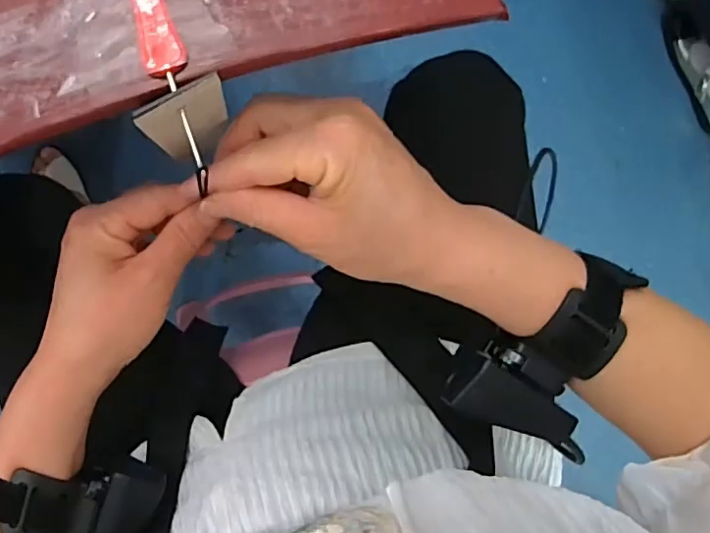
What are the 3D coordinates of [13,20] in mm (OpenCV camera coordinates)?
(-125, -97, 188)

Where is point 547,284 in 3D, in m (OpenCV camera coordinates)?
(0.084, 0.007, 0.252)

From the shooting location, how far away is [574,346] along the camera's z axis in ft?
0.839

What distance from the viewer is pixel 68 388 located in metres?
0.242

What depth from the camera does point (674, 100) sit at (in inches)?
40.48

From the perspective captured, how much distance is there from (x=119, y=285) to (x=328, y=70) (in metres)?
0.735

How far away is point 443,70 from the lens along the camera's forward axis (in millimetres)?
542

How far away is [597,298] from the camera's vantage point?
0.829 ft

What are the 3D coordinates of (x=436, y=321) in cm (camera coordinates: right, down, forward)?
(5.2, 3.5, 38.3)

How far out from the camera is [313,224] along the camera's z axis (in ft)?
0.805

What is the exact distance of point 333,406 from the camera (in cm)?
35.2

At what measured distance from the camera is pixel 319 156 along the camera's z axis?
22.9cm

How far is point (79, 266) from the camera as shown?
0.253m
